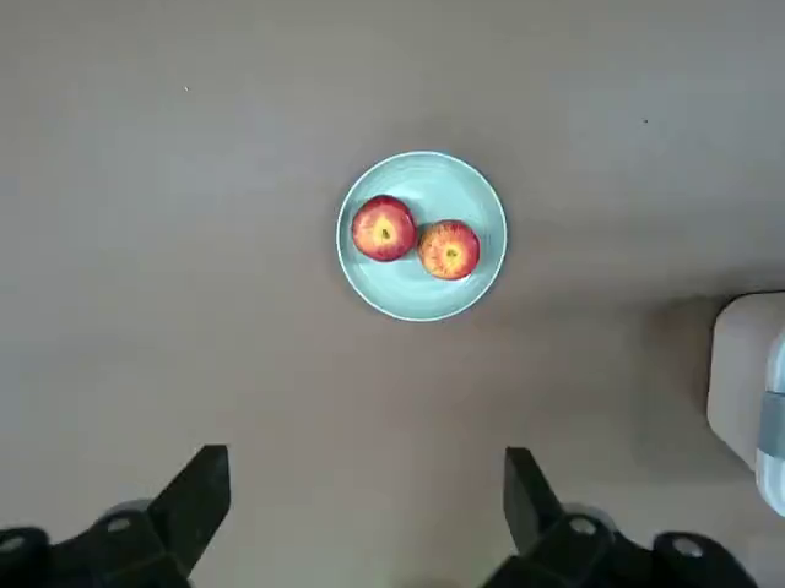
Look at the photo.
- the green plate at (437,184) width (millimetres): 201
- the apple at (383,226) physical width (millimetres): 69
